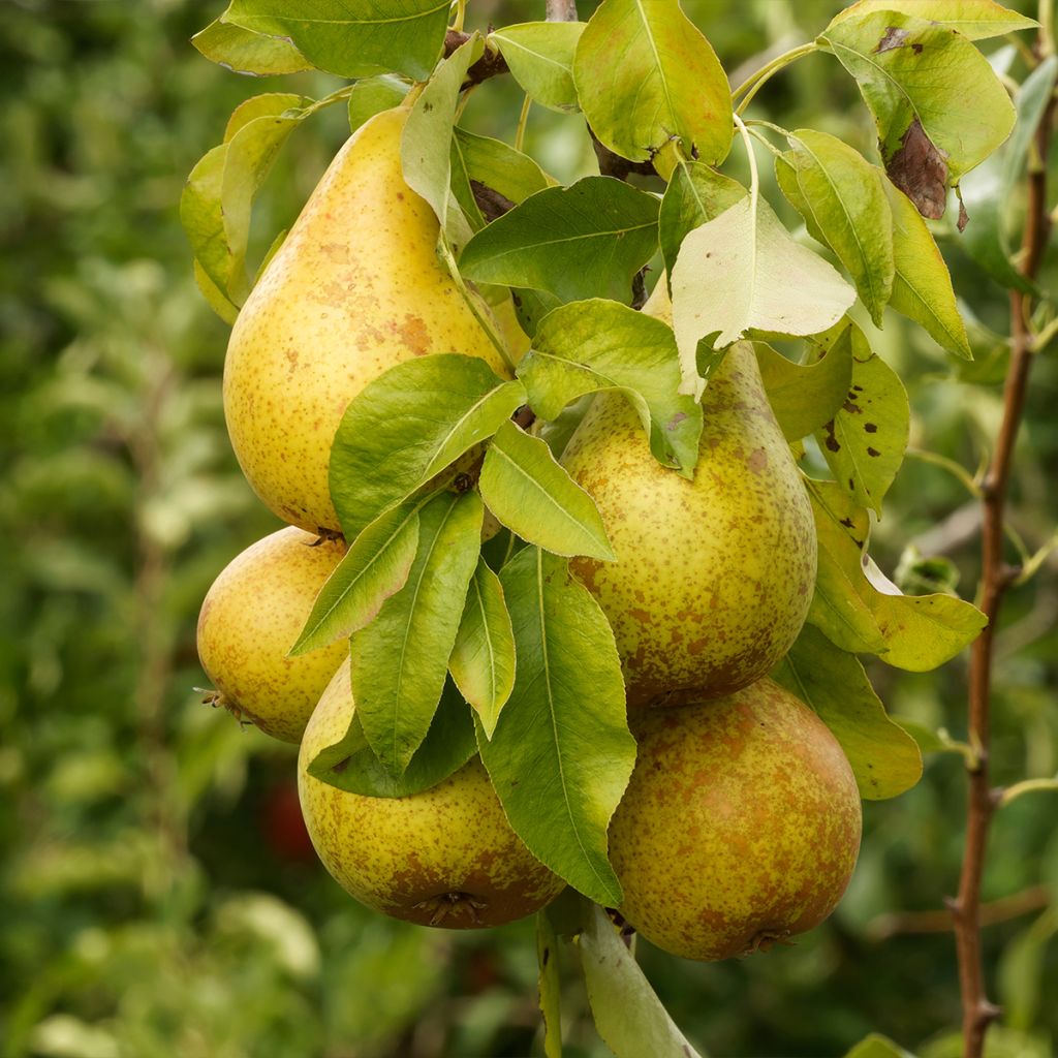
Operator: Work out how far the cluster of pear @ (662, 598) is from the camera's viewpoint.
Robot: Approximately 21.7 in
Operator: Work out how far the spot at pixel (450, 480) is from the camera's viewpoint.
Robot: Approximately 22.2 in
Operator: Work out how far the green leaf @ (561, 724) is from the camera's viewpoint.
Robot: Approximately 21.6 in
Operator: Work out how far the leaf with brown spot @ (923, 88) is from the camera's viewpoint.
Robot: Approximately 22.5 in
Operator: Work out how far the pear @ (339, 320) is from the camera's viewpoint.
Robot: Approximately 22.7 in
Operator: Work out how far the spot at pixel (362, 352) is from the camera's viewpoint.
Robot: Approximately 22.6 in
